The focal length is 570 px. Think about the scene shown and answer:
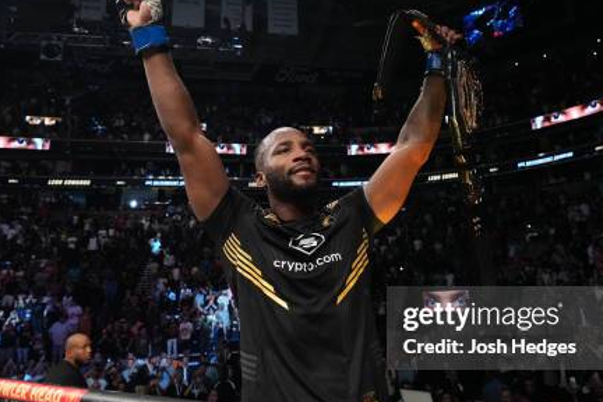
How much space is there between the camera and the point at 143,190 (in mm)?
29122

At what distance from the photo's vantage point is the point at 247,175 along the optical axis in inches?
1159

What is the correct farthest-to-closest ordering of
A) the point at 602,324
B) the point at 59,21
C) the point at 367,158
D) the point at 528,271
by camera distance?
the point at 367,158 > the point at 59,21 > the point at 528,271 > the point at 602,324

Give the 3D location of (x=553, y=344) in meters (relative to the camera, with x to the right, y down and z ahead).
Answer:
(4.20, 2.38, 9.26)

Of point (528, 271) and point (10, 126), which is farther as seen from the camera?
point (10, 126)

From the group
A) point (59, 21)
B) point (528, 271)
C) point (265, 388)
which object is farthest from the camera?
point (59, 21)

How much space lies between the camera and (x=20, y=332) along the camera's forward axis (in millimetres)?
15241

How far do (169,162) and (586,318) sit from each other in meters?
23.0

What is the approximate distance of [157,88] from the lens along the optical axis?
6.16ft

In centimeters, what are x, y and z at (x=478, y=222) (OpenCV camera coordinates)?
(77, 10, 246)

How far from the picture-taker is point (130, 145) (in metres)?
28.2

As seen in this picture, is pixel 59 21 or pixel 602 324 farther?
pixel 59 21

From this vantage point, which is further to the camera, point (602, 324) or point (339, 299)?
point (602, 324)

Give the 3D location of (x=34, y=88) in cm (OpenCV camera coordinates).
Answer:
(-1372, -574, 2972)

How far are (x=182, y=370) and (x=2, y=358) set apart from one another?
5.80m

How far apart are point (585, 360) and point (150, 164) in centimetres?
2424

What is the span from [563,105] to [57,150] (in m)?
23.1

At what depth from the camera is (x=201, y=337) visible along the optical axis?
14.9 meters

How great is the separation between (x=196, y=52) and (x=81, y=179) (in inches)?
347

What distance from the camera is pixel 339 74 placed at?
3032cm

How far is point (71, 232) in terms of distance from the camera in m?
23.6

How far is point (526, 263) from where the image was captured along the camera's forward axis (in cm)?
1794

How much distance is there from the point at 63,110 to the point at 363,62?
1527 cm
